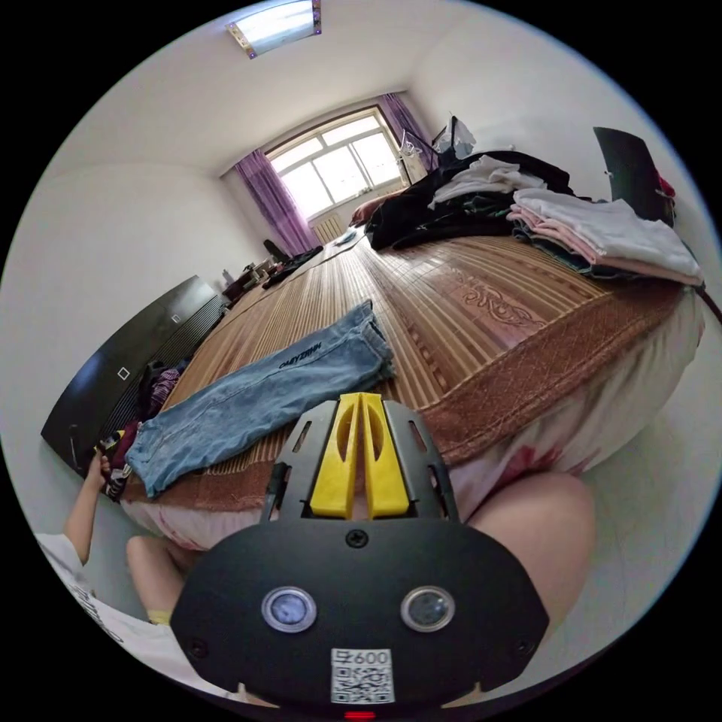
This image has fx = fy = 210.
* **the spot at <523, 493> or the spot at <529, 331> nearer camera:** the spot at <523, 493>
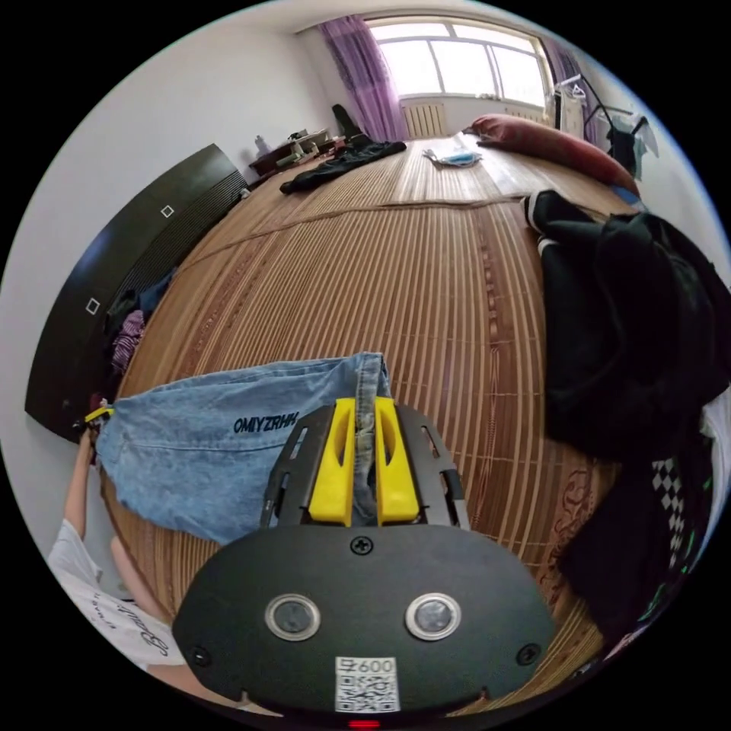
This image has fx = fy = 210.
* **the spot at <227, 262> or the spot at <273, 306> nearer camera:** the spot at <273, 306>
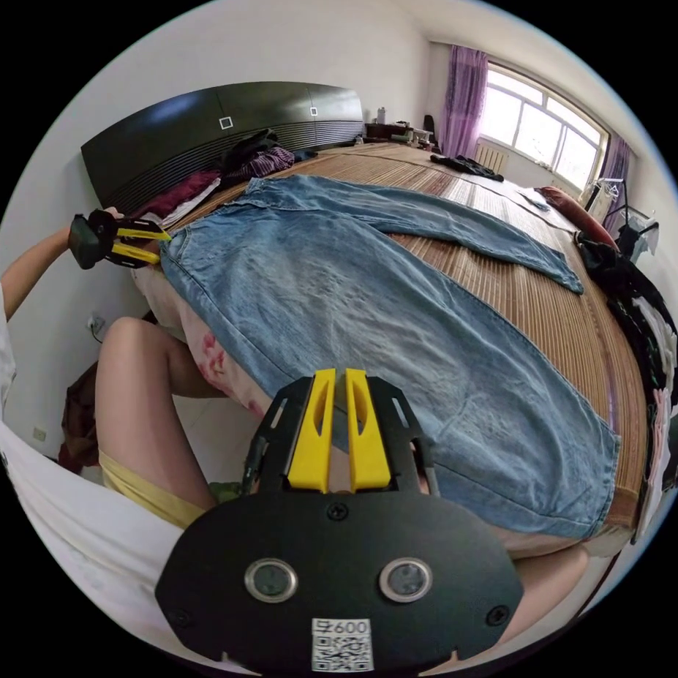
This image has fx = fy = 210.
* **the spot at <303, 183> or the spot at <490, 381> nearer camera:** the spot at <490, 381>
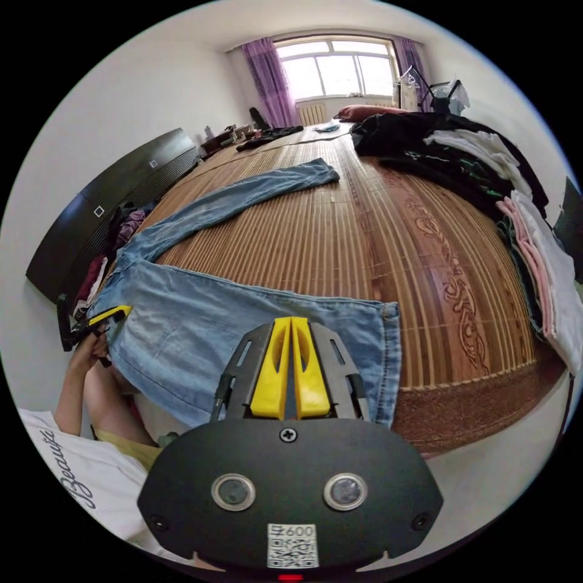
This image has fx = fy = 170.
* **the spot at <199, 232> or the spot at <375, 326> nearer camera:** the spot at <375, 326>
